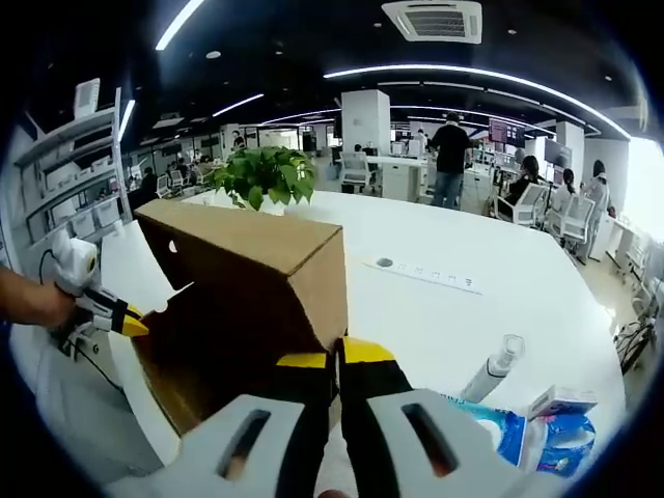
Operator: How much distance separates the camera from the spot at pixel (365, 181)?
1. 0.42 meters 2. 0.83 meters 3. 3.27 meters 4. 1.65 meters
Robot: 3
Operator: Tell me which of the spot at pixel (514, 236) and the spot at pixel (170, 173) is more distant from the lens.
1. the spot at pixel (514, 236) 2. the spot at pixel (170, 173)
Robot: 2
Operator: Along the viewing direction, how far away is the spot at pixel (496, 355)?
1. 0.25 meters 2. 0.16 meters
Robot: 2
Operator: What's the 3D distance the spot at pixel (411, 188) to the spot at pixel (469, 108)?
1. 2.14 meters 2. 3.99 meters
Robot: 2
Operator: Under 7 meters from the camera, the spot at pixel (481, 95)?
1. Yes 2. No
Robot: 1
Operator: Is the spot at pixel (411, 188) more in the foreground than the spot at pixel (469, 108)?
1. Yes 2. No
Robot: 1
Operator: Tell me how far it is between the spot at pixel (170, 173) and the spot at pixel (481, 95).
1. 8.29 meters 2. 16.57 meters
Robot: 1
